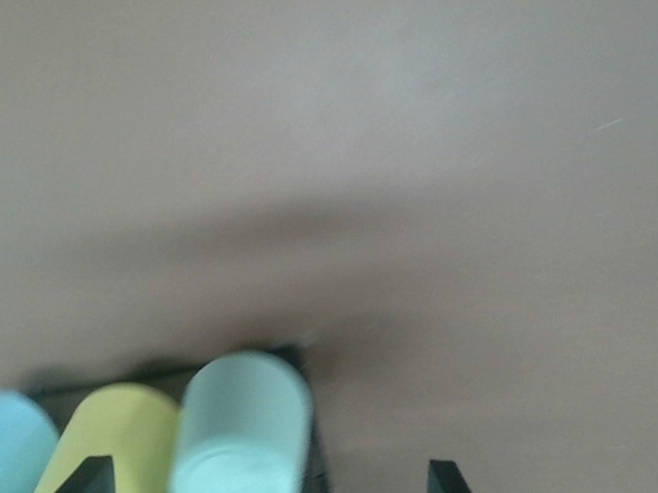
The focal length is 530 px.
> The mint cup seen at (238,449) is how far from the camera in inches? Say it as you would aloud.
Nine inches.
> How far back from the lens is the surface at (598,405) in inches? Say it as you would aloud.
Sixteen inches.
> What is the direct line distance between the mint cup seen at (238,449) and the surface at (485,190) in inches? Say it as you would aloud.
Nine inches.
